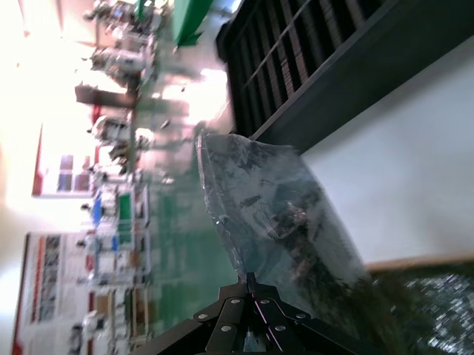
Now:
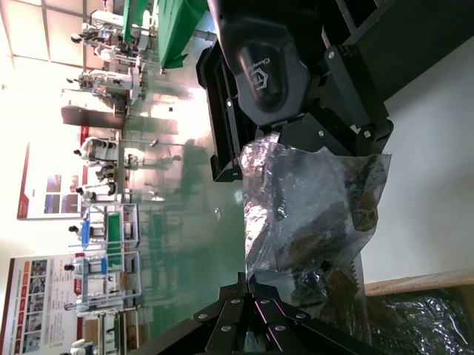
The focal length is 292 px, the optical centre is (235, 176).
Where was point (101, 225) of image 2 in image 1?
[112, 205]
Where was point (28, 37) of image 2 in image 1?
[41, 14]
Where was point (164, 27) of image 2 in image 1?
[178, 4]
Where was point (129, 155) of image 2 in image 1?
[141, 136]
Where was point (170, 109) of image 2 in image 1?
[182, 90]
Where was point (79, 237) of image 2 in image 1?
[91, 215]
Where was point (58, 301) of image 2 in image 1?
[71, 275]
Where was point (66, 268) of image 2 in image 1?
[78, 244]
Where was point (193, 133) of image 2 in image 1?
[204, 115]
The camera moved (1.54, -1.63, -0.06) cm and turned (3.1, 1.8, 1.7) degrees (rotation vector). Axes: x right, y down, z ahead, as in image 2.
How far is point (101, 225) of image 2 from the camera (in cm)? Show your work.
Match in image 1: (112, 205)
Lens distortion: small
Without the rotation = (112, 205) rotated by (-3.1, -1.8, -1.7) degrees = (101, 225)
Shift in x = 101 − 101 = 0 px, too small to triangulate
Depth by eye ≈ 589.8 cm
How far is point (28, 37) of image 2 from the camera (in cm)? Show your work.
Match in image 1: (41, 14)
Lens distortion: small
Without the rotation = (41, 14) rotated by (-3.1, -1.8, -1.7) degrees = (29, 37)
Shift in x = 29 − 28 = 1 px, too small to triangulate
Depth by eye ≈ 564.5 cm
